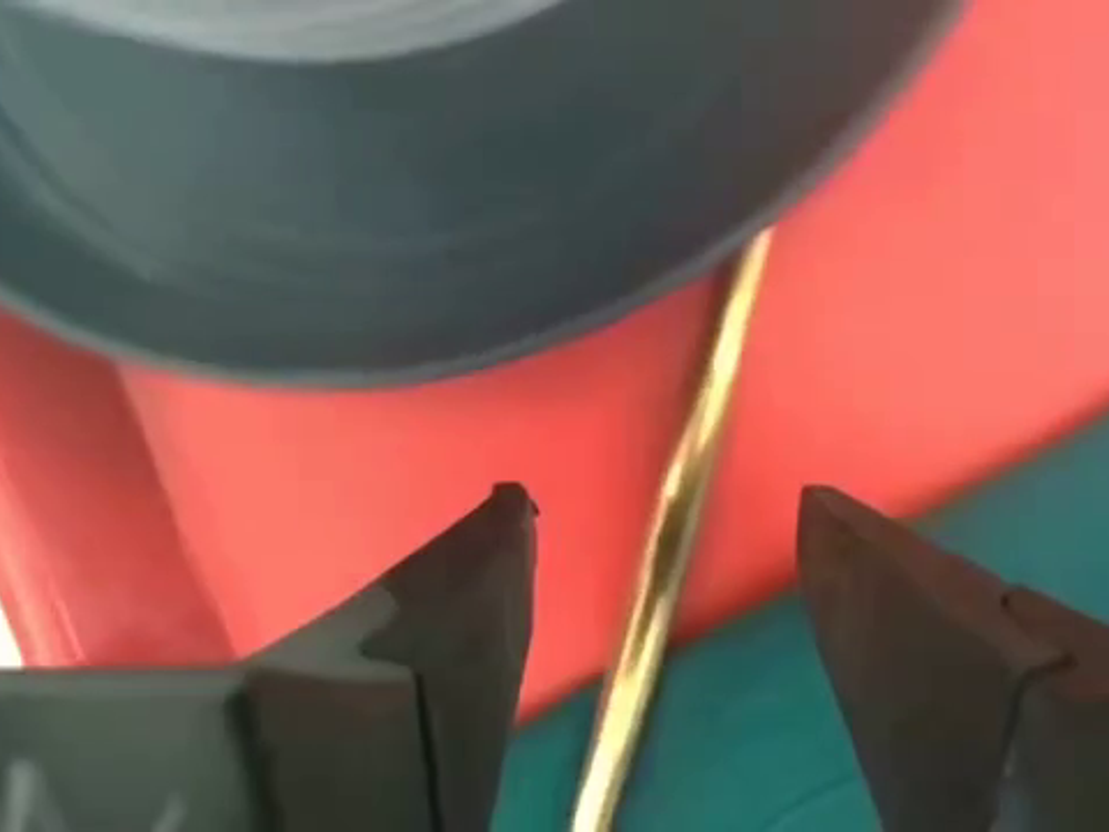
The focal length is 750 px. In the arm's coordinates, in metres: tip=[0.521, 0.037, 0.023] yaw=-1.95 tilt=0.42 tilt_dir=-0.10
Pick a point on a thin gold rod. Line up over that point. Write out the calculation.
Thin gold rod: pixel (689, 472)
Going straight down, the gripper lands at: (669, 527)
Offset right in the picture ≈ 0.003 m
Offset up in the picture ≈ 0.010 m
Picture right, in the arm's axes = (cos(yaw), sin(yaw)) = (cos(-1.95), sin(-1.95)) = (-0.370, -0.929)
Picture up, in the arm's axes = (-sin(yaw), cos(yaw)) = (0.929, -0.370)
Move = offset right × picture right + offset up × picture up = 0.003 × (-0.370, -0.929) + 0.010 × (0.929, -0.370) = (0.008, -0.006) m
Goal = tip + move = (0.521, 0.037) + (0.008, -0.006) = (0.529, 0.031) m
Distance to move = √(0.008² + (-0.006)²) = 0.010 m
Lined up before moving (within 0.02 m)? 0.010 < 0.02, so yes
